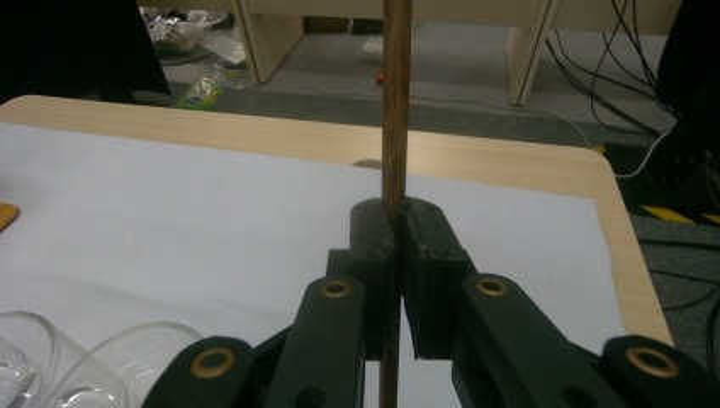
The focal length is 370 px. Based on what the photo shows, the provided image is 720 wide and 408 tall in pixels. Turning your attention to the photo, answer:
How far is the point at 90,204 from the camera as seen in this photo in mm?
352

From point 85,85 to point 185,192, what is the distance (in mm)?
1466

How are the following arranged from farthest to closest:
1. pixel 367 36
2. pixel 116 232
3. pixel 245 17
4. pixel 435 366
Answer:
pixel 367 36 > pixel 245 17 > pixel 116 232 > pixel 435 366

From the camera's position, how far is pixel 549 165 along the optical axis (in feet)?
1.29

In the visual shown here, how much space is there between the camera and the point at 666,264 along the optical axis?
1071 millimetres

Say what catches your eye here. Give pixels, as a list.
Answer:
- thin dark wooden chopstick [393, 109]

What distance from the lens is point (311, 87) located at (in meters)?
1.77

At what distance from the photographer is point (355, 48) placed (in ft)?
6.71

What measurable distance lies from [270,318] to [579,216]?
0.884 feet

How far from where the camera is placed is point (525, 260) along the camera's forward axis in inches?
11.43

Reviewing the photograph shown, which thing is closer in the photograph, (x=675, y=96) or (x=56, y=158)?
(x=56, y=158)

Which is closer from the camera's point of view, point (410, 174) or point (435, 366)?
point (435, 366)

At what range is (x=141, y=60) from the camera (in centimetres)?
135.8

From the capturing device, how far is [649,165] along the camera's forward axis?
3.980 feet

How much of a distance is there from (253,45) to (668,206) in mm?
1720

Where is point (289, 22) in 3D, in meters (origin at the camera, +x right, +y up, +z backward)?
(-0.373, 0.963, -1.950)

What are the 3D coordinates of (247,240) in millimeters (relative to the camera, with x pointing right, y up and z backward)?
(-96, -31, -315)

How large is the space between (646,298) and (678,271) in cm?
104.4
